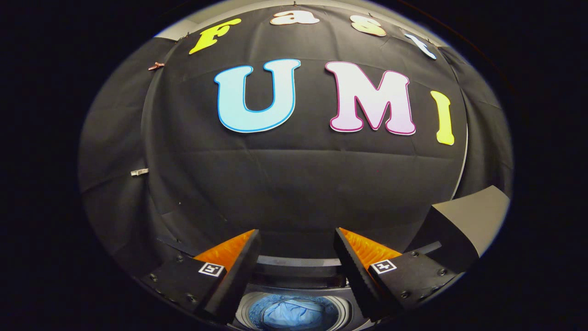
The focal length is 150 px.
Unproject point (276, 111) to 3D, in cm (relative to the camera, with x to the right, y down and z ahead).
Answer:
(-6.8, -22.1, 44.6)

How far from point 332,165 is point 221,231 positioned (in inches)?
24.02

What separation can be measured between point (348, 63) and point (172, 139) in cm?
79.9

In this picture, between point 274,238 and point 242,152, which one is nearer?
point 242,152

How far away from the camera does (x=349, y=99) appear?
16.99 inches

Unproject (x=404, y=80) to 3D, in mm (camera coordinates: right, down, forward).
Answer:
(432, -424, 376)

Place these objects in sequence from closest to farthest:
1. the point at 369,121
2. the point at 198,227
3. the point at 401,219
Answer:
the point at 369,121, the point at 401,219, the point at 198,227

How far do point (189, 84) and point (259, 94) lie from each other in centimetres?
37.4

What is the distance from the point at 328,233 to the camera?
575 millimetres

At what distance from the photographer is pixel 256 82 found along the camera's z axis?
41.7cm

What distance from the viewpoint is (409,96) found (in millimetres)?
398

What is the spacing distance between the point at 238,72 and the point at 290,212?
0.638 m

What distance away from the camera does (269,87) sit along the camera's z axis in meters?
0.422

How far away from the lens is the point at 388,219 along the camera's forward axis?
1.800ft

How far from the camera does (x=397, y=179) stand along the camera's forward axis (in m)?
0.497

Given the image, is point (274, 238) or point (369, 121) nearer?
point (369, 121)

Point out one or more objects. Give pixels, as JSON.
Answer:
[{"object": "washing machine", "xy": [294, 271]}, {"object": "raised lid", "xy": [464, 225]}]

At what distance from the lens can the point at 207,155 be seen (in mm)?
494
